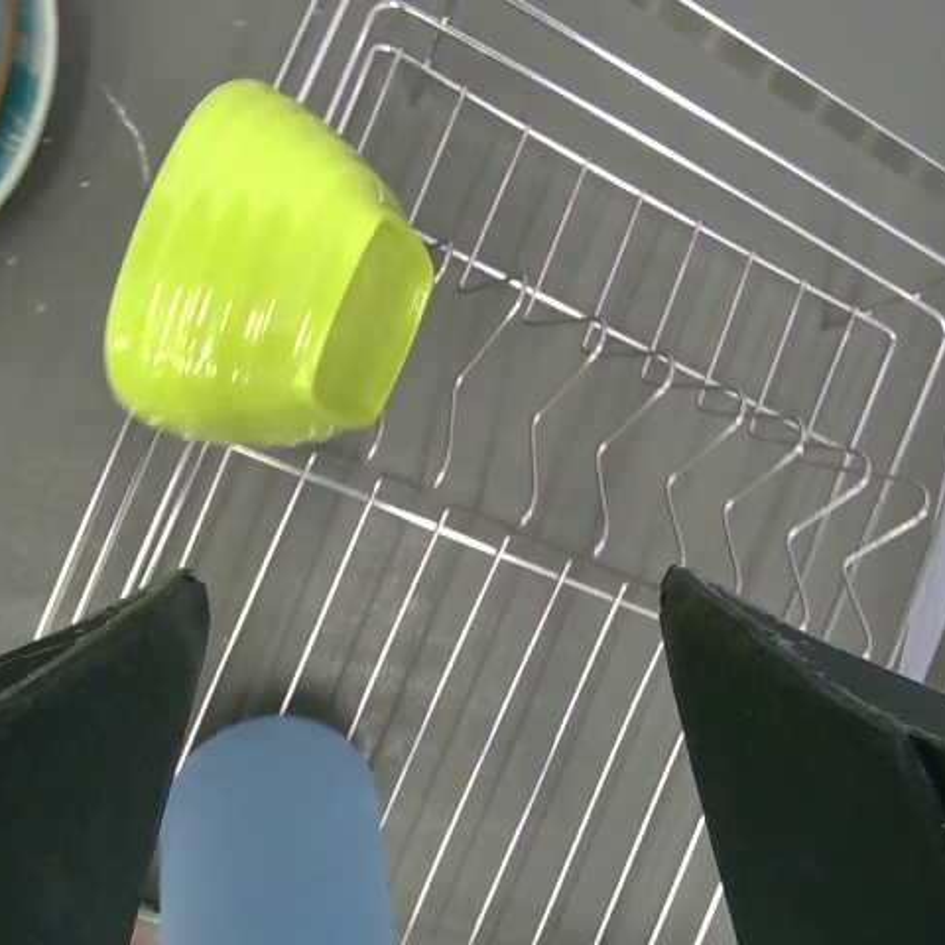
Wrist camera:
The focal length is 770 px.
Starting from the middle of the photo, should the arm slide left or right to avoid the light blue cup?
Right.
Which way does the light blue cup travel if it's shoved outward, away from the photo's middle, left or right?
Left.
